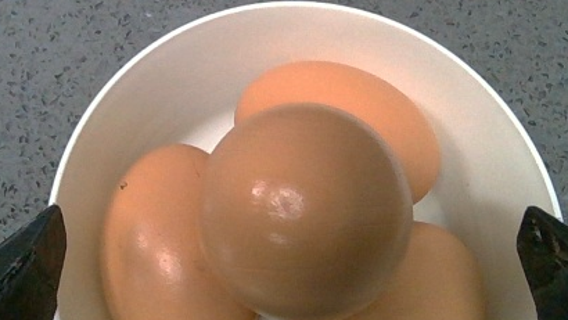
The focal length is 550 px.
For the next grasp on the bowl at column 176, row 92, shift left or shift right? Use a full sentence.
With respect to the fingers, the bowl at column 176, row 92 is located on the left.
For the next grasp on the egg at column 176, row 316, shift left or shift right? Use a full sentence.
With respect to the fingers, the egg at column 176, row 316 is located on the left.
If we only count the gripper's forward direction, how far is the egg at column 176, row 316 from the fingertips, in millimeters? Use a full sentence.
The forward offset of the egg at column 176, row 316 from the gripper's fingertips along the gripper's axis is 7 mm.
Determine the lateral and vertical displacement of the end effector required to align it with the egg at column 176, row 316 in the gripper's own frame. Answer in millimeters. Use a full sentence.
The alignment correction needed for the egg at column 176, row 316 in the end effector's frame is 22 mm left and 35 mm down.
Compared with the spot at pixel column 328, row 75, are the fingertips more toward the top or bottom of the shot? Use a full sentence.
The fingertips are nearer the bottom of the shot than the spot at pixel column 328, row 75.
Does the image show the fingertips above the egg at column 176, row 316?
Yes.
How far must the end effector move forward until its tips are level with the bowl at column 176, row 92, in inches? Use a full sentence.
In the gripper's forward direction, the gap from the tips to the bowl at column 176, row 92 measures 2.4 in.
